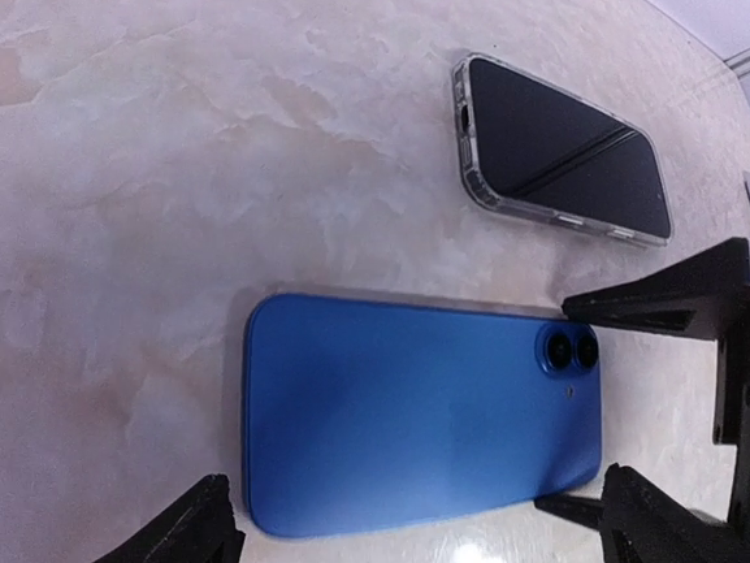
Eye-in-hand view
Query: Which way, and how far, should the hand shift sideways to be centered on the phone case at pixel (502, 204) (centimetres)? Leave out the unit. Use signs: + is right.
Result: +3.5
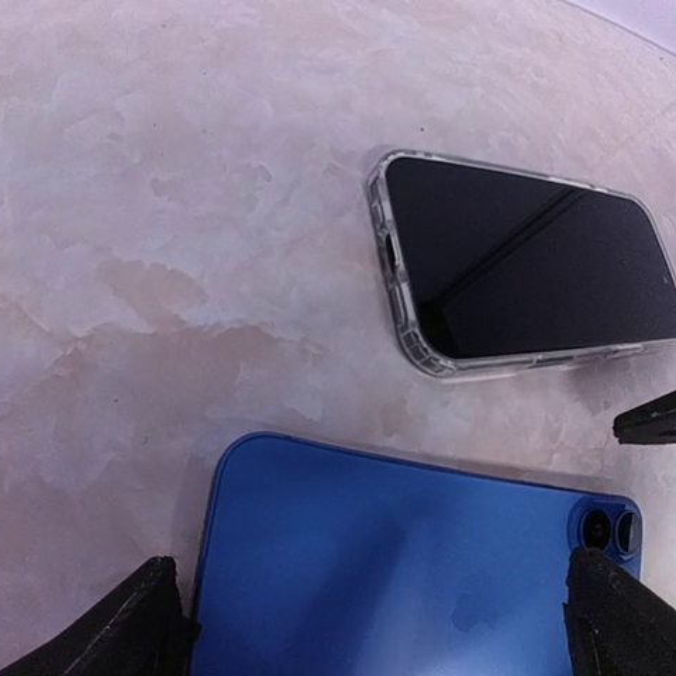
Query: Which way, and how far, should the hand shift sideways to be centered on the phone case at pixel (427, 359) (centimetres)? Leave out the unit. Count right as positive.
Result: +1.5
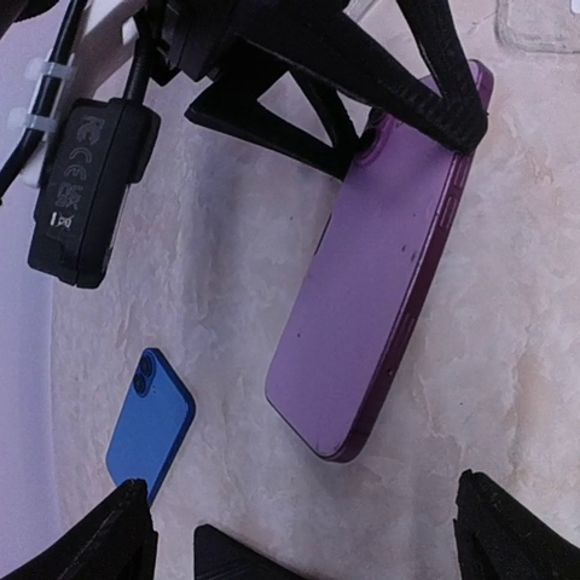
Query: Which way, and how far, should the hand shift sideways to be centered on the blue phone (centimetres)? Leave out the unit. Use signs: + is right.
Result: -10.2
